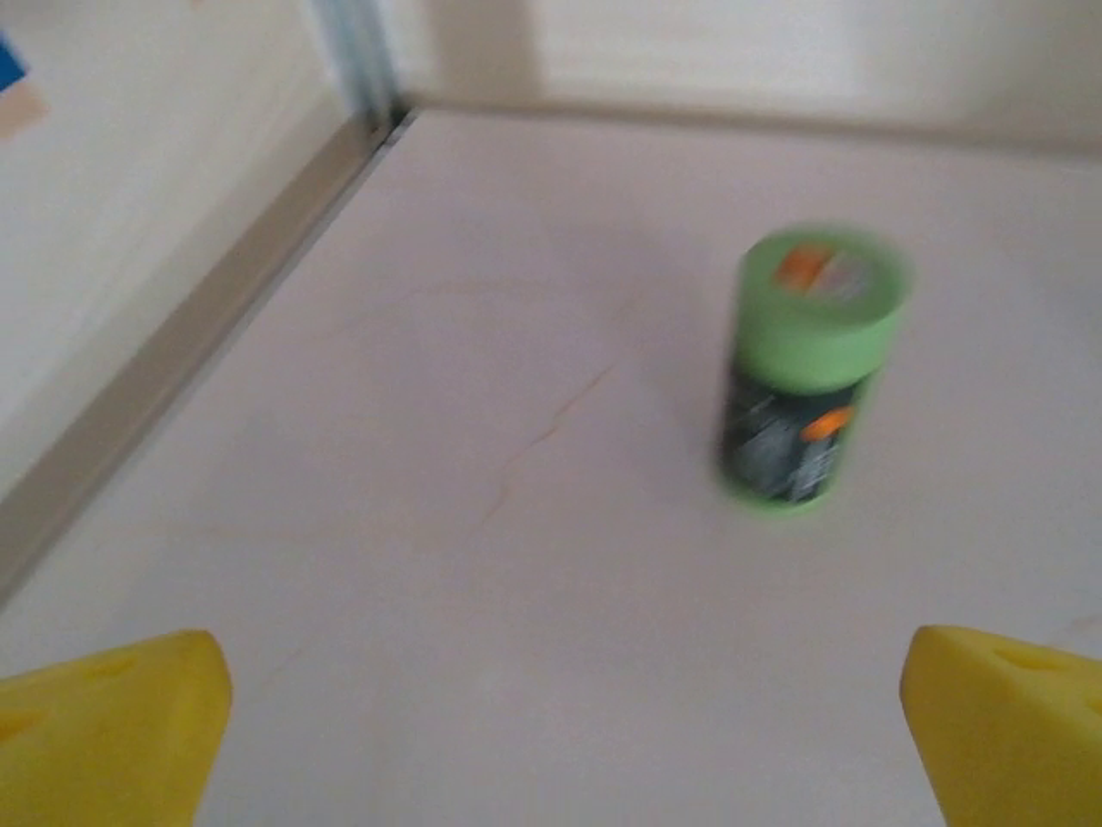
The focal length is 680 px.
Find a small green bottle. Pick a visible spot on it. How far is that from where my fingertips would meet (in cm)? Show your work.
Where the fingertips would meet: at (563, 664), depth ≈ 9.4 cm
Small green bottle: at (823, 288), depth ≈ 20.3 cm
Forward = object depth − fingertip depth = 20.3 − 9.4 = 10.9 cm
Right of the fingertips ≈ 8.0 cm
Down from the fingertips ≈ -7.2 cm
Distance = √(forward² + right² + down²) = √(10.9² + 8.0² + (-7.2)²) = 15.3 cm
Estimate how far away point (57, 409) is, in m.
0.357
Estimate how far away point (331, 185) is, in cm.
47.5
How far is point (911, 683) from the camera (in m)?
0.092
